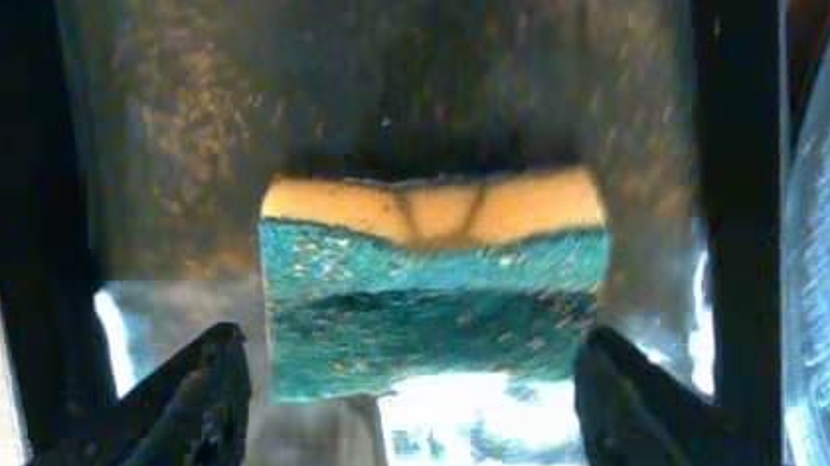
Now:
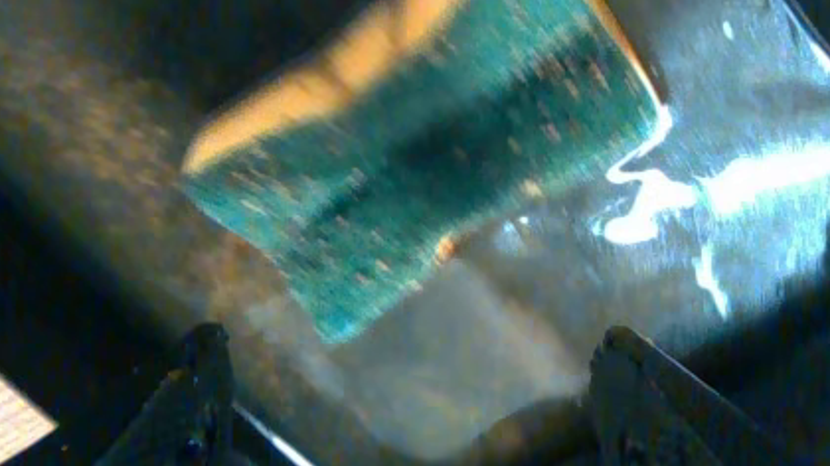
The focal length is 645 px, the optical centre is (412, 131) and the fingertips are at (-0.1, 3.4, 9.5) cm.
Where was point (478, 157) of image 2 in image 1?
[474, 330]
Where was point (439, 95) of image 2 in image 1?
[480, 277]
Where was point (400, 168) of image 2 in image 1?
[415, 305]
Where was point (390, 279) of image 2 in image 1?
[359, 381]
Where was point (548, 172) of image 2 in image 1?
[518, 368]
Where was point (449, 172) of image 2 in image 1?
[448, 328]
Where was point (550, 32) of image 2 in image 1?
[574, 282]
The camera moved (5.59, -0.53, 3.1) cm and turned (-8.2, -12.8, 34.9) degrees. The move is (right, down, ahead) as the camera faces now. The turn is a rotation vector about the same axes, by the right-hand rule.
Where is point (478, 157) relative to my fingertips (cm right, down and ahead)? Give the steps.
Match in image 1: (474, 330)
Lens distortion: small
Corrected for the turn = (474, 330) rotated by (8.2, 12.8, -34.9) degrees = (694, 130)
Disparity in x = 694 - 478 = 216 px
Pixels from centre = 694 - 412 = 282 px
Depth = (focal length * move right - pixels from centre * move ahead) / disparity = (645 * 5.59 - 282 * 3.1) / 216 = (3605.55 - 874.2) / 216 = 2731.35 / 216 = 12.6 cm
Right of the camera = (x - centre x) * depth / focal length = (478 - 412) * 12.6 / 645 = 1.3 cm
Down from the camera = (y - centre y) * depth / focal length = (157 - 131) * 12.6 / 645 = 0.5 cm
Offset = (right, down, depth) - fingertips = (1.3, 0.5, 12.6) - (-0.1, 3.4, 9.5) = (1.4, -2.9, 3.1) cm
Is that point where the fingertips would close? no
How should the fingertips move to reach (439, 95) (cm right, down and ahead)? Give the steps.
Match in image 1: (480, 277)
Lens distortion: small
Corrected for the turn = (480, 277) rotated by (8.2, 12.8, -34.9) degrees = (669, 82)
Disparity in x = 669 - 439 = 230 px
Pixels from centre = 669 - 412 = 257 px
Depth = (focal length * move right - pixels from centre * move ahead) / disparity = (645 * 5.59 - 257 * 3.1) / 230 = (3605.55 - 796.7) / 230 = 2808.85 / 230 = 12.2 cm
Right of the camera = (x - centre x) * depth / focal length = (439 - 412) * 12.2 / 645 = 0.5 cm
Down from the camera = (y - centre y) * depth / focal length = (95 - 131) * 12.2 / 645 = -0.7 cm
Offset = (right, down, depth) - fingertips = (0.5, -0.7, 12.2) - (-0.1, 3.4, 9.5) = (0.6, -4.1, 2.7) cm
Is that point where the fingertips would close? no
